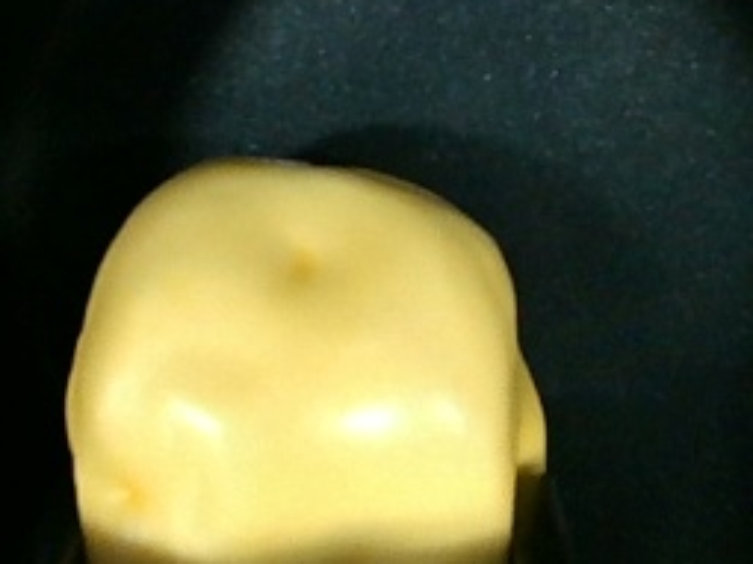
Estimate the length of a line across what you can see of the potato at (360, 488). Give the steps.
True size ≈ 5.8 cm
Opposite edges: (75, 488), (533, 488)
Size in pixels = 533 − 75 = 458 px
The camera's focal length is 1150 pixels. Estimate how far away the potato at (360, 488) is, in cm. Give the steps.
Distance from the camera = focal length × true size ÷ size in pixels = 1150 × 5.8 ÷ 458 = 14.6 cm
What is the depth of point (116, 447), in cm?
13.7
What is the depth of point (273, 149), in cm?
18.3
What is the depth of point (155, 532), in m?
0.136
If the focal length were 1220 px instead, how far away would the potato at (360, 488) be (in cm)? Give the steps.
Distance from the camera = focal length × true size ÷ size in pixels = 1220 × 5.8 ÷ 458 = 15.4 cm
